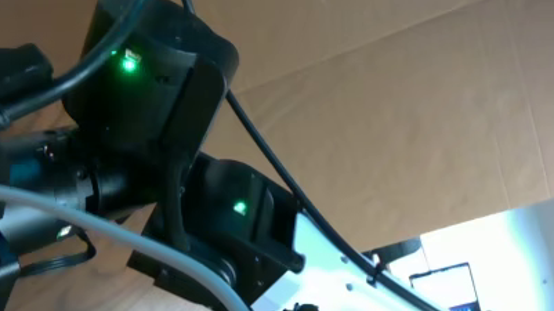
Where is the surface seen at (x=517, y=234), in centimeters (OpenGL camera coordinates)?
(198.3, -65.0, -365.9)

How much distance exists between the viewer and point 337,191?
3.076 feet

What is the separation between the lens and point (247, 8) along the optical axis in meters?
0.857

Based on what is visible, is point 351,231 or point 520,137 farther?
point 351,231

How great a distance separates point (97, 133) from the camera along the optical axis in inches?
8.38

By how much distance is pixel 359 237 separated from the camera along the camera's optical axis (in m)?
0.961

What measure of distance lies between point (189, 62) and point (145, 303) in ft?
1.845

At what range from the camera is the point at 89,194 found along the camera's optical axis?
22.0 cm

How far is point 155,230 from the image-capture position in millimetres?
226

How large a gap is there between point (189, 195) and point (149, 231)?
35 mm

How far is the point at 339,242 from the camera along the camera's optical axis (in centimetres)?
29.0

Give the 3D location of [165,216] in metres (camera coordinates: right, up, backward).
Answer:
(-0.056, -0.030, -0.223)

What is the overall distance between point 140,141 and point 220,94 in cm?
4.5

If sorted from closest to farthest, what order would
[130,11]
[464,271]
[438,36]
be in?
1. [130,11]
2. [438,36]
3. [464,271]

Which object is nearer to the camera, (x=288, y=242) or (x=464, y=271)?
(x=288, y=242)

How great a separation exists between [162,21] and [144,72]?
2.7 cm

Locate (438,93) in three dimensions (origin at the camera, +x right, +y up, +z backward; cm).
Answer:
(30.3, 11.6, -84.4)

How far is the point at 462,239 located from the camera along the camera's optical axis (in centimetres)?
371.3

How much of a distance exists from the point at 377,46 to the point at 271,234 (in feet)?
2.157

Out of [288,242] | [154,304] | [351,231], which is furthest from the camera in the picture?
[351,231]

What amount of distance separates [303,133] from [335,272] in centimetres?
65.1

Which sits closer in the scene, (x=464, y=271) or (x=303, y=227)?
(x=303, y=227)

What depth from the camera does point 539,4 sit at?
2.526ft
